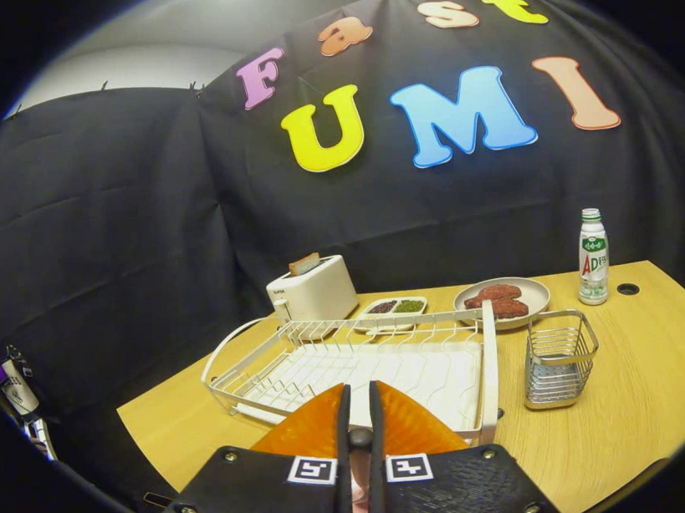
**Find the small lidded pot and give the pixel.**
No small lidded pot in this image

**how far past the white bottle at (592, 256) is the spot at pixel (299, 117), depth-wise**
Approximately 0.482 m

**Give the pixel coordinates of the white toaster.**
(312, 292)

